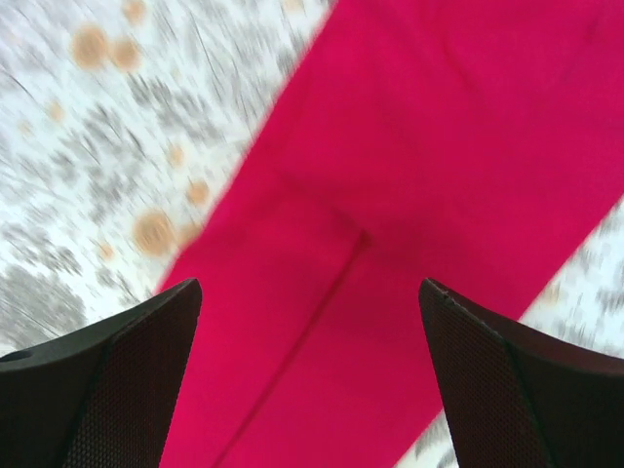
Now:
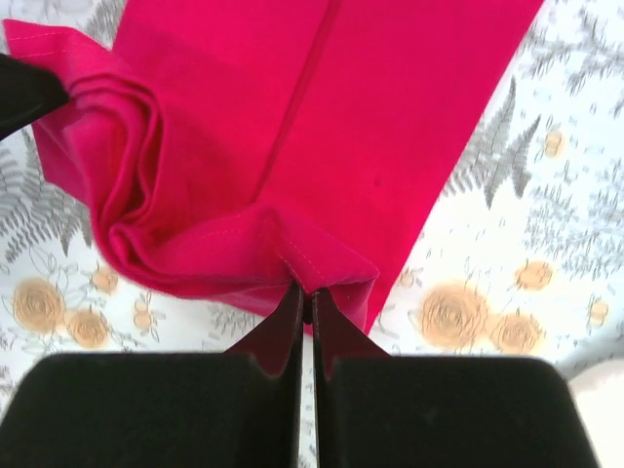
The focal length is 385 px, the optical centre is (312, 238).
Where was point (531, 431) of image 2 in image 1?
on the gripper
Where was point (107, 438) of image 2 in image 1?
on the gripper
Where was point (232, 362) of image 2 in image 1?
on the gripper
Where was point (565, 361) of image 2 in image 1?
out of view
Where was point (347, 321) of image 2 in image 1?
on the gripper
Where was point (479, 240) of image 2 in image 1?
out of view
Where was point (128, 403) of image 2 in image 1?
on the gripper
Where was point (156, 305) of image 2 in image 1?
out of view
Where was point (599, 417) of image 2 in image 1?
out of view
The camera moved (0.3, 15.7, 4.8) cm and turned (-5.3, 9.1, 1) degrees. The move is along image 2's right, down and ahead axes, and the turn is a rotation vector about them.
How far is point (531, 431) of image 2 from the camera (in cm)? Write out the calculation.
In image 1: it moves with the camera, so can't triangulate
Estimated depth: about 3.0 cm
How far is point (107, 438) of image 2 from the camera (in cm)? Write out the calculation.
In image 1: it moves with the camera, so can't triangulate
Estimated depth: about 3.0 cm
